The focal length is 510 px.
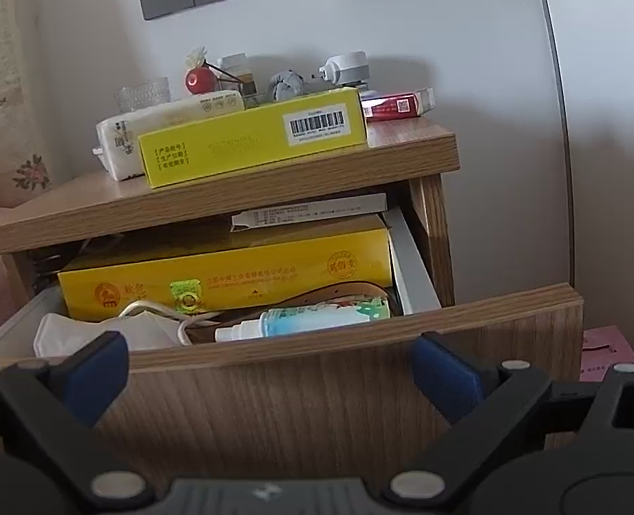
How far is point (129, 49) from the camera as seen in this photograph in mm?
737

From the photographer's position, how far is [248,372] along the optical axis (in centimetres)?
14.7

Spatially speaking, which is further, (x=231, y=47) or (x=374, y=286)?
(x=231, y=47)

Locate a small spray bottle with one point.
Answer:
[301,323]

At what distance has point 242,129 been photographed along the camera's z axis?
0.350m

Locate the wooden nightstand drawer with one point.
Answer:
(330,381)

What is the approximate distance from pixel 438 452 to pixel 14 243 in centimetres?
40.2

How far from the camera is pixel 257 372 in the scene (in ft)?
0.482

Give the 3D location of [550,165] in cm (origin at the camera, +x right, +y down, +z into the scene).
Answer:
(40.3, -14.9, 80.5)

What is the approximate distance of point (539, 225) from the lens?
2.766ft

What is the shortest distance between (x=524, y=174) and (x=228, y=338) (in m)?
0.633

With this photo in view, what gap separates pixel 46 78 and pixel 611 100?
877 millimetres

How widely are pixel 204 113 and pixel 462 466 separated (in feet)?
1.440

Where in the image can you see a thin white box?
(309,211)

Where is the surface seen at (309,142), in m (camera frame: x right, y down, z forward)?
(-0.005, -0.081, 0.356)

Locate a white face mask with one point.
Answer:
(96,330)

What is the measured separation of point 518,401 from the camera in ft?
0.265

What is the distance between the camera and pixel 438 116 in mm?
779

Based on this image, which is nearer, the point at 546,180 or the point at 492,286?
the point at 546,180

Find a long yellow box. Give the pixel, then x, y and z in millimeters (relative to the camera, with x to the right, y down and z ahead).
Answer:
(233, 271), at (-66, 11, 403)

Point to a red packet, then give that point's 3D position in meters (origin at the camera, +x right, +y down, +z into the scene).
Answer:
(398, 107), at (0.076, -0.136, 0.450)

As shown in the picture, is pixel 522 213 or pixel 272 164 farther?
pixel 522 213

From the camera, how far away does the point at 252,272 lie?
403 millimetres
